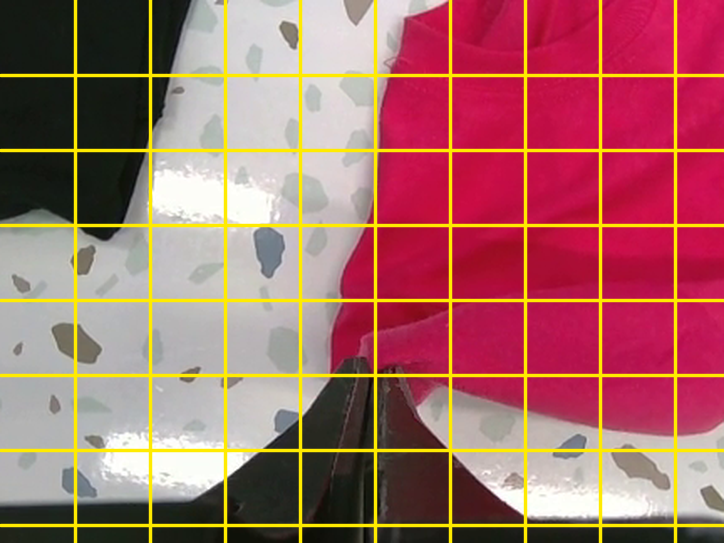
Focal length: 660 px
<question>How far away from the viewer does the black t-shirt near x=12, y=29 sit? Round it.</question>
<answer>around 10 in</answer>
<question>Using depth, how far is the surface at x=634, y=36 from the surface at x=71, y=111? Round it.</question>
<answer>around 9 in</answer>
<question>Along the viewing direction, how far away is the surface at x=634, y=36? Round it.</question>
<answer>around 11 in</answer>
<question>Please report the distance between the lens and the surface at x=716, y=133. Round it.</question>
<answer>around 11 in</answer>
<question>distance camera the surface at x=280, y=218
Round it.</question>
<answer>around 11 in</answer>
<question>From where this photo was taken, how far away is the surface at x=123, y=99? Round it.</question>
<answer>around 10 in</answer>
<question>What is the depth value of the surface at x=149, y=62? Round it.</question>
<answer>around 10 in</answer>
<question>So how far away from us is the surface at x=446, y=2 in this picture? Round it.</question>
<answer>around 11 in</answer>
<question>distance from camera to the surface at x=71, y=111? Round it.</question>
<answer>around 10 in</answer>
